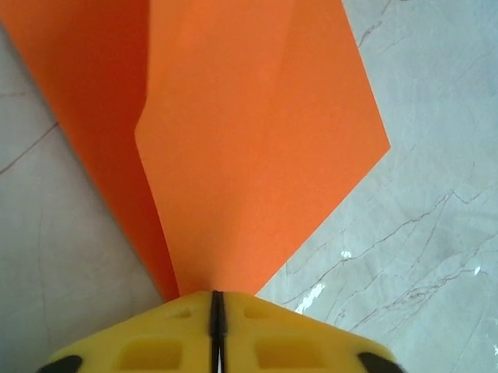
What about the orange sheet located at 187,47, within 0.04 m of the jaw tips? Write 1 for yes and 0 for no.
0
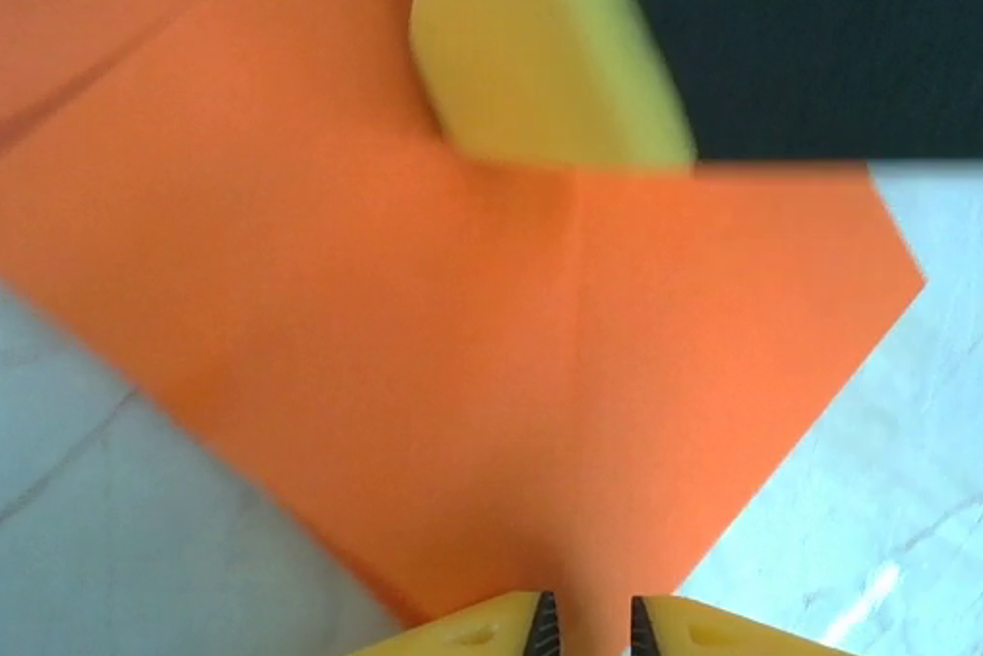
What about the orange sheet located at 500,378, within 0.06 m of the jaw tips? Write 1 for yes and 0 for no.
1
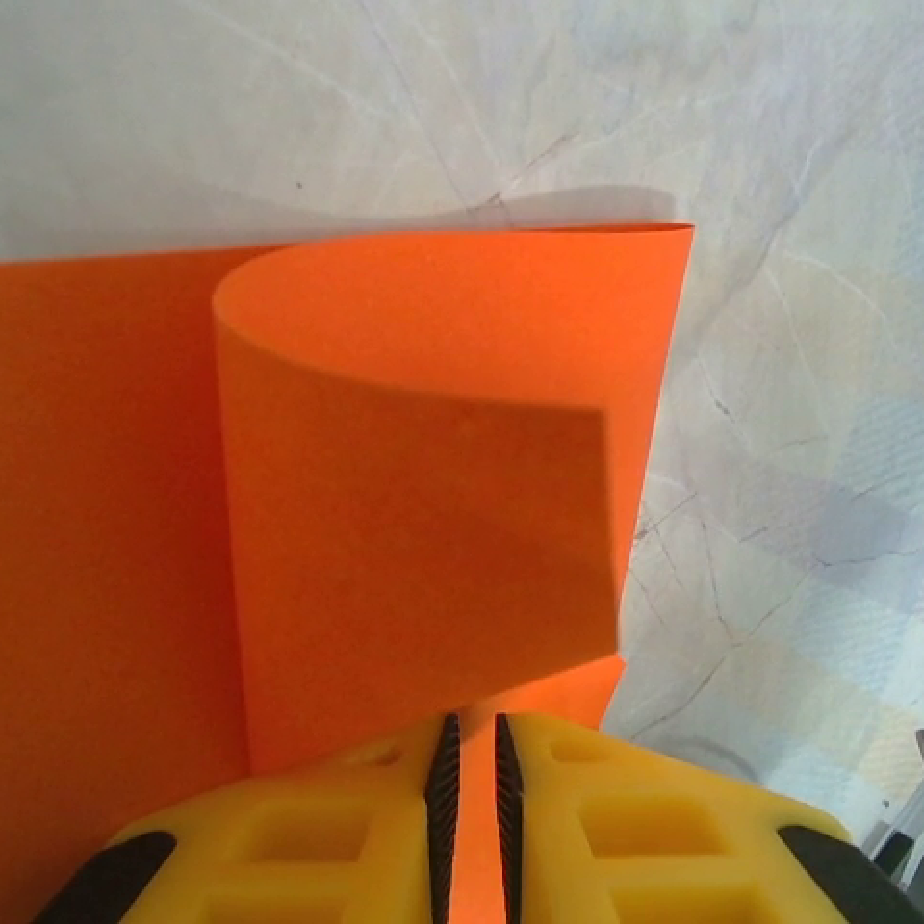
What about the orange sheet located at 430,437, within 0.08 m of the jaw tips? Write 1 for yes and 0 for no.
1
